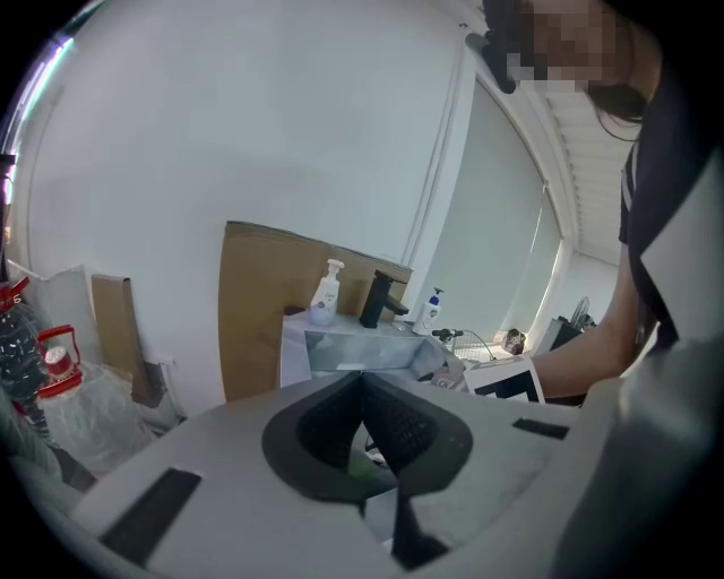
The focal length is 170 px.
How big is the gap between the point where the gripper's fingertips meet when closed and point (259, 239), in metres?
0.46

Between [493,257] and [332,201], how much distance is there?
1.39 m

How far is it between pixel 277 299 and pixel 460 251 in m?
1.11

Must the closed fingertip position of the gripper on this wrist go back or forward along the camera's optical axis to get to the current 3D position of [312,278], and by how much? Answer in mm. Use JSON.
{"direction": "forward", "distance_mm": 386}

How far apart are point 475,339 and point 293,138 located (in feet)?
6.89

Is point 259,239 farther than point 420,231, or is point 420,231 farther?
point 420,231

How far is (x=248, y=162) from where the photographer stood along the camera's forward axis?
345mm

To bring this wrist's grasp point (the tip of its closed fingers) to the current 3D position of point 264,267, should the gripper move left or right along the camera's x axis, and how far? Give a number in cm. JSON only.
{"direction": "left", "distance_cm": 27.9}

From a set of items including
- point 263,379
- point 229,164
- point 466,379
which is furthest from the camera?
point 263,379

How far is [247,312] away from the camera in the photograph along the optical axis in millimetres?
457

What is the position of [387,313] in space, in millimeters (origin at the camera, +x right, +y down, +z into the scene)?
(97, 91, 622)

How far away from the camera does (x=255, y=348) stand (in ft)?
1.63

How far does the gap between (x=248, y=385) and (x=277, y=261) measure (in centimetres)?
48.7

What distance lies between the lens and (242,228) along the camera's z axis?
38.9cm

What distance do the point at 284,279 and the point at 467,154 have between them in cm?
123.8

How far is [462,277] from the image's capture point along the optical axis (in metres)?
1.13

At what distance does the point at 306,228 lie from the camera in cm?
46.5

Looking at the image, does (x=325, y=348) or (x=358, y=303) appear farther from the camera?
(x=358, y=303)

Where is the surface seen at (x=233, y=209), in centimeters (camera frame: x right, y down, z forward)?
(-34.4, -21.5, 37.4)

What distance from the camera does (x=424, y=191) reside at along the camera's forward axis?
0.57 metres

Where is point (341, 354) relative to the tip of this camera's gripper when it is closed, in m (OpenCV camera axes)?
(-0.063, 0.126, 0.341)

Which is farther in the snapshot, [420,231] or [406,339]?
[420,231]

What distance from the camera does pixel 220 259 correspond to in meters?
0.40

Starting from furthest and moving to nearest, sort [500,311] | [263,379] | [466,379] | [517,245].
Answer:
[500,311], [517,245], [263,379], [466,379]

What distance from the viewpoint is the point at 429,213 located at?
0.58m

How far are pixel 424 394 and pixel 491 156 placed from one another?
1559 millimetres

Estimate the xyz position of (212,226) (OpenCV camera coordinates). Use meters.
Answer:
(-0.406, -0.171, 0.364)
